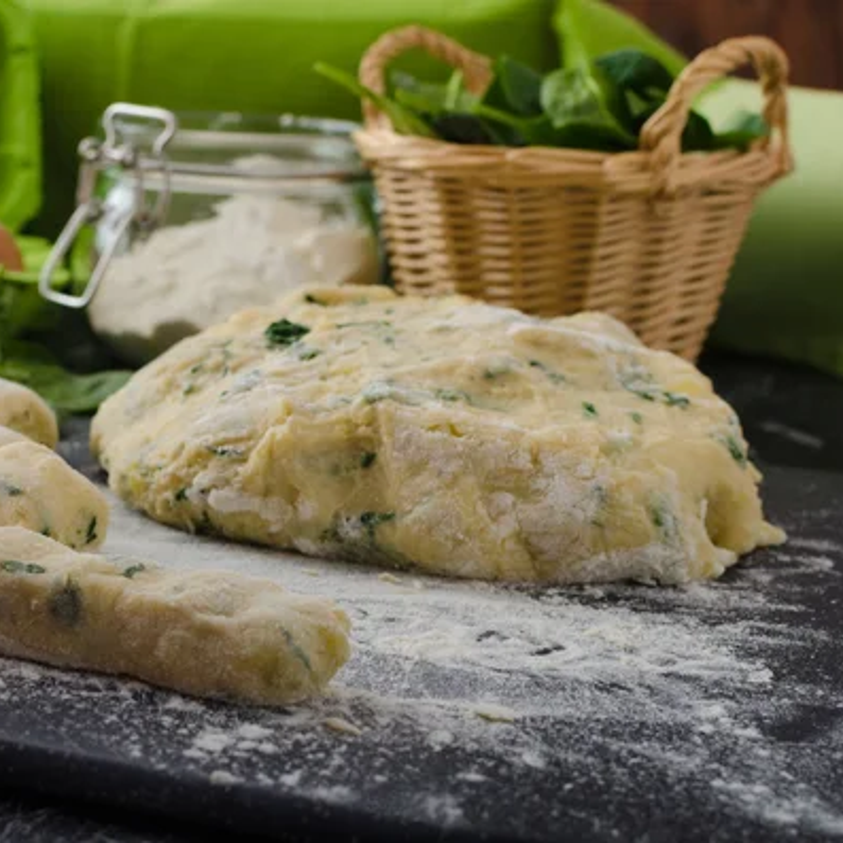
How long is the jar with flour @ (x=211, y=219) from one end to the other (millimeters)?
121
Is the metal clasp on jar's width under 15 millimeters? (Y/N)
N
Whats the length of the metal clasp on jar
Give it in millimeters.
79
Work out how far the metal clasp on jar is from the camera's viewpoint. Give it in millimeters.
872
